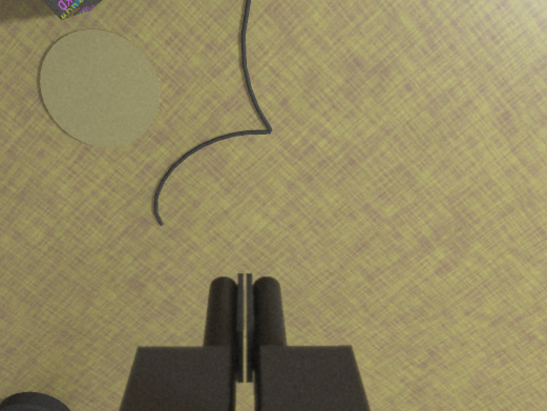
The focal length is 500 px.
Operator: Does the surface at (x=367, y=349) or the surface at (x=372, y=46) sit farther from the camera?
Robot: surface at (x=367, y=349)
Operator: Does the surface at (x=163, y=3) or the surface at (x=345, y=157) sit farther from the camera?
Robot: surface at (x=345, y=157)
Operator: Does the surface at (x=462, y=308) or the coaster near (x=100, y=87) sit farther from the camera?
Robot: surface at (x=462, y=308)
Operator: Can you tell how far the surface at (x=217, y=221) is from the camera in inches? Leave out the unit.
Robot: 18.2
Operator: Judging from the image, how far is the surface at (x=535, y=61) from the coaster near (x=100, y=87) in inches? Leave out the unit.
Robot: 13.9
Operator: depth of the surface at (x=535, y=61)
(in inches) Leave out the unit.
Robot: 16.1
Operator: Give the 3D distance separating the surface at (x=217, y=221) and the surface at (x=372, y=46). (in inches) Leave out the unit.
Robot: 8.0
